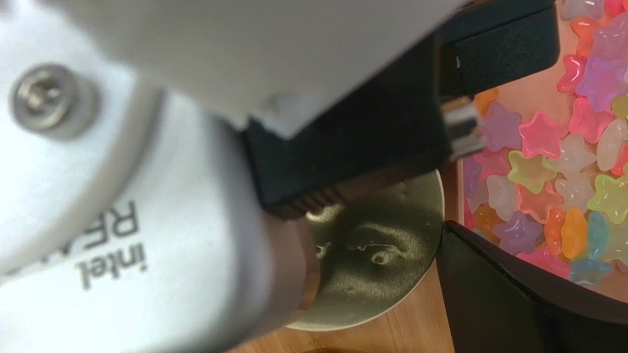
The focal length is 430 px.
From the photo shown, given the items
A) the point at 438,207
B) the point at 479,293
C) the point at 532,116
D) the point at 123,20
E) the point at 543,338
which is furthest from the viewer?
the point at 532,116

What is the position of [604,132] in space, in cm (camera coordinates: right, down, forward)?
(13.3, -2.0, 19.3)

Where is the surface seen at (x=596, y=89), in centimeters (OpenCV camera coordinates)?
(12.6, -3.9, 18.9)

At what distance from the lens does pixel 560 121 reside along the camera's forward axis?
193mm

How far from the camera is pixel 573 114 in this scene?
0.630 ft

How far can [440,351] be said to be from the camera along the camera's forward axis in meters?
0.220

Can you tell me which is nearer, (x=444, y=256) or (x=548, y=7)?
(x=548, y=7)

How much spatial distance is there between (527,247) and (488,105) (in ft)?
0.234

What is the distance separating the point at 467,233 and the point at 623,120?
12.6cm

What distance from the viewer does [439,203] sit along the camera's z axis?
134 millimetres

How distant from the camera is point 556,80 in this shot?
18.9cm

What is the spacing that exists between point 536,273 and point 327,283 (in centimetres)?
6.6

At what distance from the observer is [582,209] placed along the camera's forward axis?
20.1 cm

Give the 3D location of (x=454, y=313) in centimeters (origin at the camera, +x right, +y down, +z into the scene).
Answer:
(4.1, 4.0, 12.4)

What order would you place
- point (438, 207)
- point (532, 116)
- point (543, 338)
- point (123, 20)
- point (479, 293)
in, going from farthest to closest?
point (532, 116) → point (438, 207) → point (479, 293) → point (543, 338) → point (123, 20)

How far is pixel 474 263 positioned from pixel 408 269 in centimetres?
3.3

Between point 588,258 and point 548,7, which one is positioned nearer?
point 548,7

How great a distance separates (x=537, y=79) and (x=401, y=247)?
0.366 ft

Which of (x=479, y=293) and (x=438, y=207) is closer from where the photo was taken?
(x=479, y=293)

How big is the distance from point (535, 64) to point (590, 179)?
0.137 meters

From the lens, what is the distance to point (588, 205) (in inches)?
7.88

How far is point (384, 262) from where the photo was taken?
13.7 centimetres

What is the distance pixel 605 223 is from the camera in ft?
0.660
